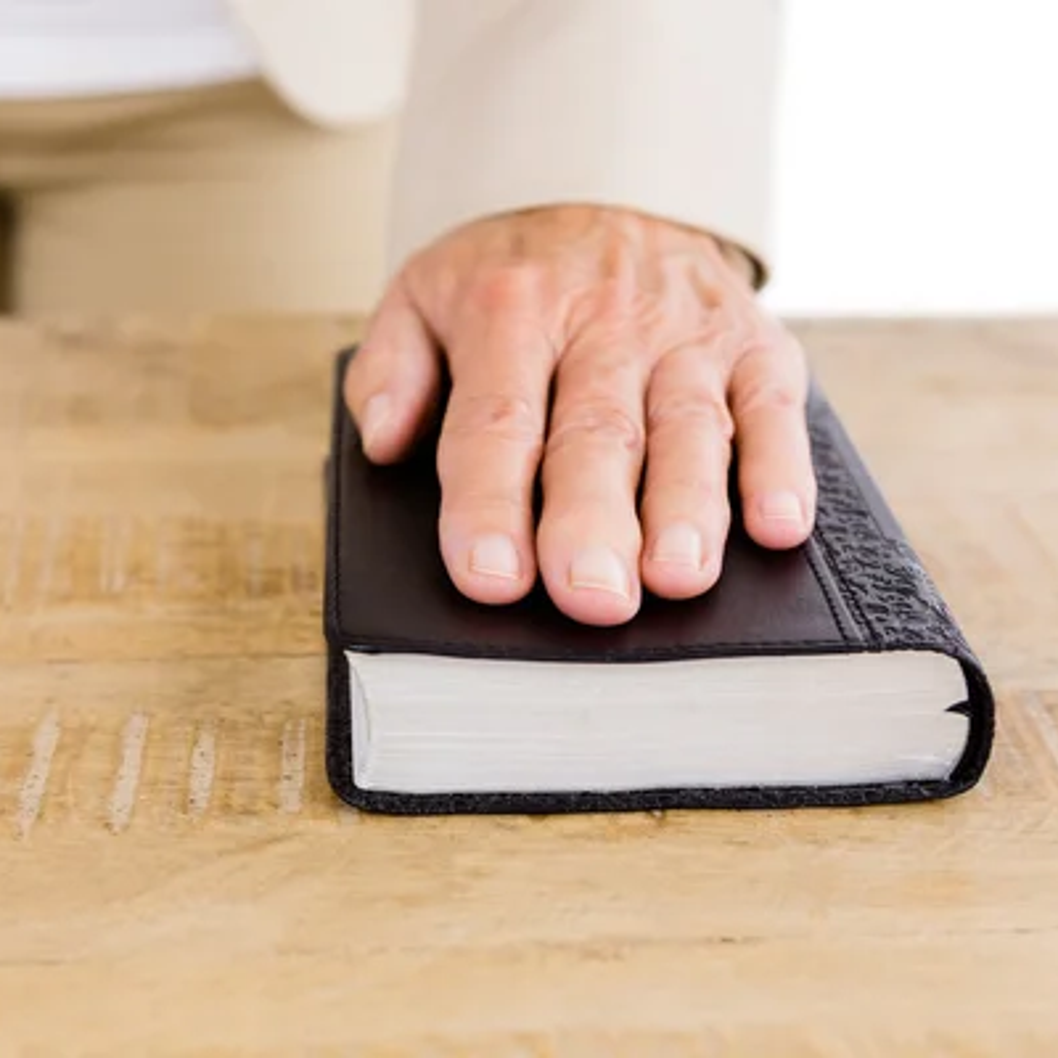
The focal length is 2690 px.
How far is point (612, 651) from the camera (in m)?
0.57
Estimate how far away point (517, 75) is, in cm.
76.4
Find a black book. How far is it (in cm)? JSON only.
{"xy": [646, 683], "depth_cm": 57.9}
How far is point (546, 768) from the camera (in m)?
0.59
